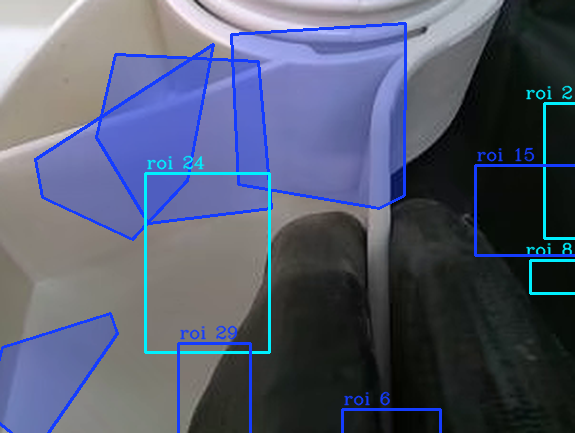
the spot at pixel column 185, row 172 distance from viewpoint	0.13 metres.
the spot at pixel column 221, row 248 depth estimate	0.14 metres.
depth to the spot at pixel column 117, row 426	0.13 metres.
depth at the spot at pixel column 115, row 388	0.13 metres.
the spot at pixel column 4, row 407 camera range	0.13 metres.
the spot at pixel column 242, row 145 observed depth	0.12 metres.
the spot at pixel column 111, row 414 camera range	0.13 metres.
